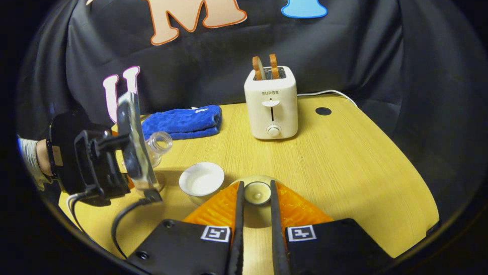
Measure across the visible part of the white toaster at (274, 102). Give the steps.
Actual size ≈ 11.7 cm
Edge pixels: (247, 105), (297, 101)
Apparent size = sqrt((297 - 247)^2 + (105 - 101)^2) = 50 px
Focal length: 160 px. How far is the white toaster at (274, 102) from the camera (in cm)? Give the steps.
Depth = focal length * actual size / apparent size = 160 * 11.7 / 50 = 37.4 cm
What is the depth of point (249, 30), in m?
0.512
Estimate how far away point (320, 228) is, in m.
0.061
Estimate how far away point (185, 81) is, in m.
0.630
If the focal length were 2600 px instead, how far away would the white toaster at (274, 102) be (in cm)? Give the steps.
Depth = focal length * actual size / apparent size = 2600 * 11.7 / 50 = 608.4 cm
